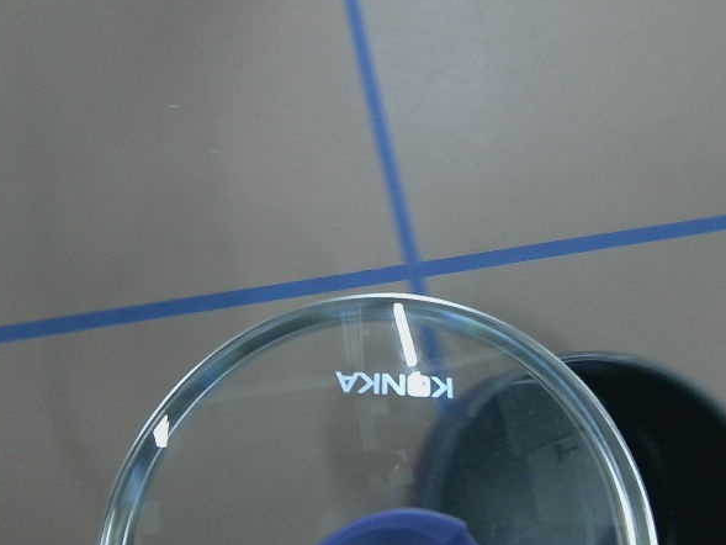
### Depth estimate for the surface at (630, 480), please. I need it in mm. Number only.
210

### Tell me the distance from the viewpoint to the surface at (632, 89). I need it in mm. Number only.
395

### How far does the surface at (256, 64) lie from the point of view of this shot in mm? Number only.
382

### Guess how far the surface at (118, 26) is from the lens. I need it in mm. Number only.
381

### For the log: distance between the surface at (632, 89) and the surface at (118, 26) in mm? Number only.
352

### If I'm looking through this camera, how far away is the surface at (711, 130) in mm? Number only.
394

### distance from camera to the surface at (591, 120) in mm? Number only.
389

